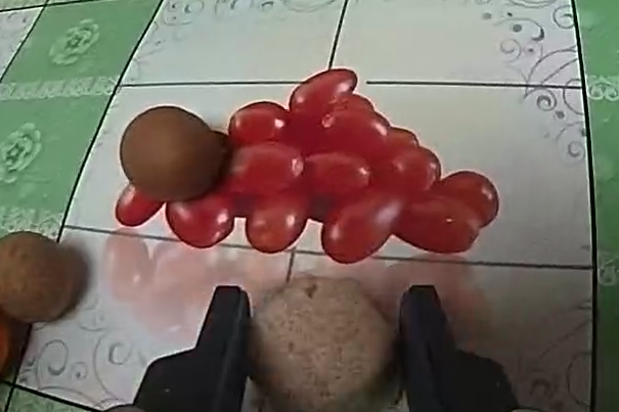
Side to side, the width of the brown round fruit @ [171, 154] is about 26 mm.
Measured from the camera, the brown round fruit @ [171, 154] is 146 mm away.
